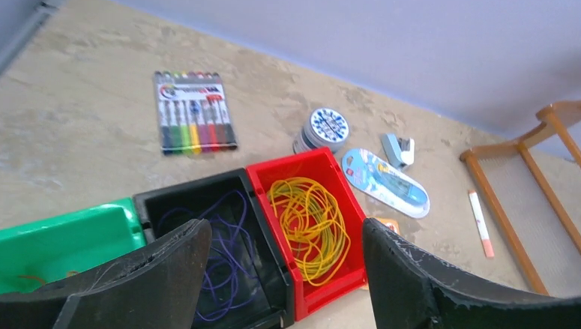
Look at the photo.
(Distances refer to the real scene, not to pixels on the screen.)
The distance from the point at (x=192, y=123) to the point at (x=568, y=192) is 78.0cm.
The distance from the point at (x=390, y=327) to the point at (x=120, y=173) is 39.5cm.
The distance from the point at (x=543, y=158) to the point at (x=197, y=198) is 75.0cm.
